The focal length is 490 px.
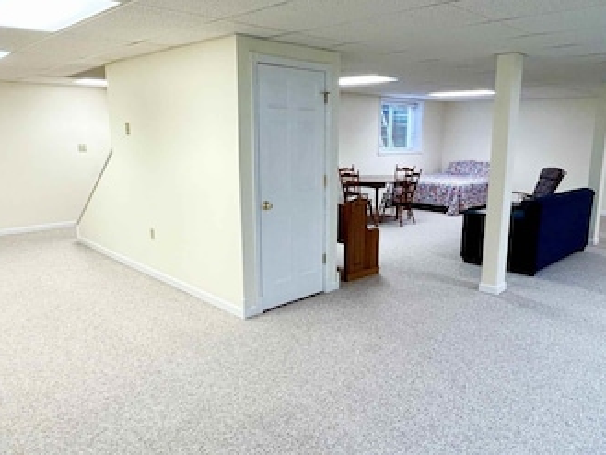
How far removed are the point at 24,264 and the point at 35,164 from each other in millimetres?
2134

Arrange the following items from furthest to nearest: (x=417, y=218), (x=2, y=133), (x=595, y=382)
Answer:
(x=417, y=218), (x=2, y=133), (x=595, y=382)

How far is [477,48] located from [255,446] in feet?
11.3

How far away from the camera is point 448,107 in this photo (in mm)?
10800

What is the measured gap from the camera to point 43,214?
7128 millimetres

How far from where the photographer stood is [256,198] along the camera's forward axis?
3.77 metres

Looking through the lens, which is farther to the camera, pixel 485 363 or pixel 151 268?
pixel 151 268

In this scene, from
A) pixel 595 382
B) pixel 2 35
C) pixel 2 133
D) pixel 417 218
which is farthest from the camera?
pixel 417 218

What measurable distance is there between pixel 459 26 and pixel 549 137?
7.06 meters

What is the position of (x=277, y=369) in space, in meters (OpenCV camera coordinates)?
(-0.16, 0.89, 3.04)

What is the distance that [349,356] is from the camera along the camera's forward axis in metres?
3.19

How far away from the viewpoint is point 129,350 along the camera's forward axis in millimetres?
3316

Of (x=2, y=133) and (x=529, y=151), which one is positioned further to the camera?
(x=529, y=151)

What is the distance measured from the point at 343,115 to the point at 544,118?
3.82 m

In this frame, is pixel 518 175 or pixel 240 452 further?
pixel 518 175

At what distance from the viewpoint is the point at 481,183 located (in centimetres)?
912

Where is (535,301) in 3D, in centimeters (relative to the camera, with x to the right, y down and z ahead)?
(205, 65, 425)

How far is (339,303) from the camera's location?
4.18 metres

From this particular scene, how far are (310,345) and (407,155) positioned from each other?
7.64 meters

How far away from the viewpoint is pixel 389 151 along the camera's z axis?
10007 mm

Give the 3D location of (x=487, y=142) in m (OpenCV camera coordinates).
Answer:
(3.85, -1.76, 10.12)

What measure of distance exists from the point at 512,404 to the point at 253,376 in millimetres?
1485

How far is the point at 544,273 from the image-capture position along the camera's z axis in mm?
5086
